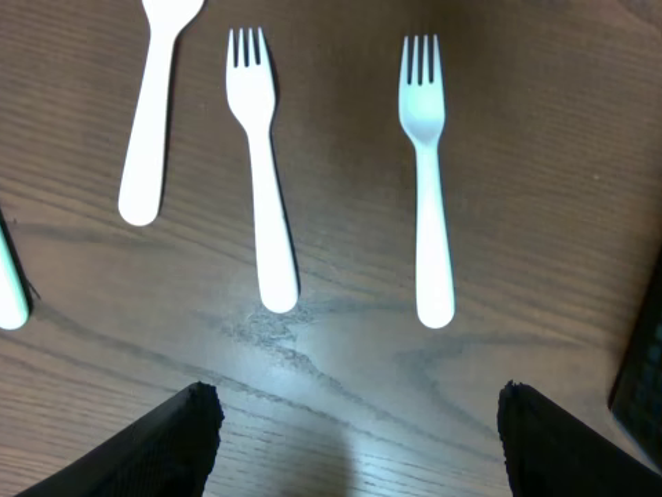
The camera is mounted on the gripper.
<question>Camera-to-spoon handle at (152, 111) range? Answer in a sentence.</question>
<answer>Along the camera's viewing axis, the spoon handle at (152, 111) is 9.9 inches out.</answer>
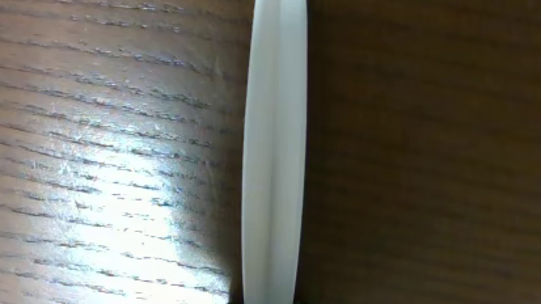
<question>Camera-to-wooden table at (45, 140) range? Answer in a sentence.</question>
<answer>Along the camera's viewing axis, the wooden table at (45, 140) is 3.3 inches out.</answer>
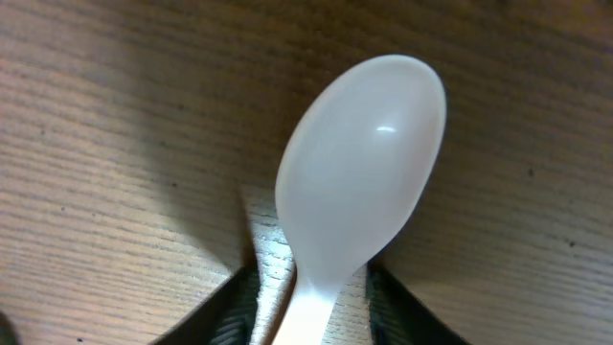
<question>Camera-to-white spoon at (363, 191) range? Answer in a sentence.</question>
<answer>Along the camera's viewing axis, the white spoon at (363, 191) is 2.7 inches out.</answer>
